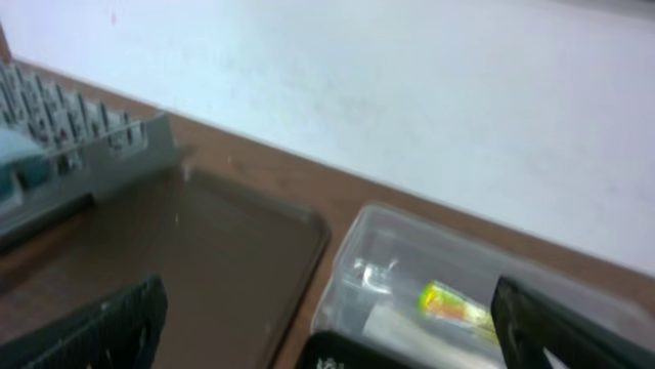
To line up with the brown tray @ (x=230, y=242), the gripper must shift left.
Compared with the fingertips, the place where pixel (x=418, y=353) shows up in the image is lower.
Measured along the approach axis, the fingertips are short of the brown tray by 309 millimeters.
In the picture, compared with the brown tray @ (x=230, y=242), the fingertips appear lower.
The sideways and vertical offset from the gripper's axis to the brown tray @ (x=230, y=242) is 131 millimeters left and 193 millimeters down.
